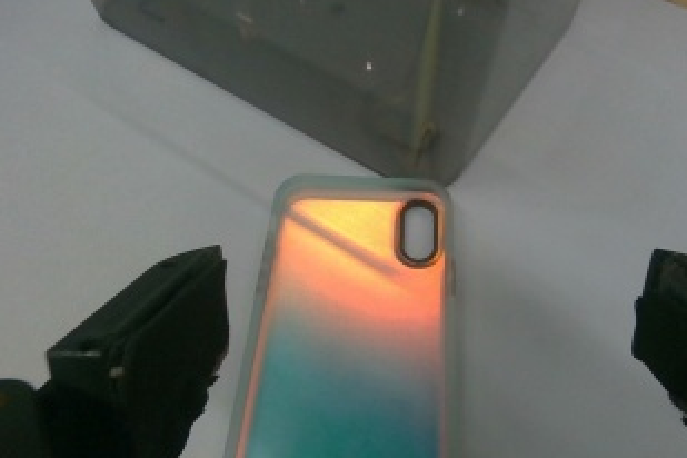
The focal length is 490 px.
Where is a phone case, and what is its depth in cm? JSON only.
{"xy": [350, 356], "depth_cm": 17.8}
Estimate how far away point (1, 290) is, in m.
0.187
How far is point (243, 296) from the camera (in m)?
0.188
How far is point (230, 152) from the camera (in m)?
0.222
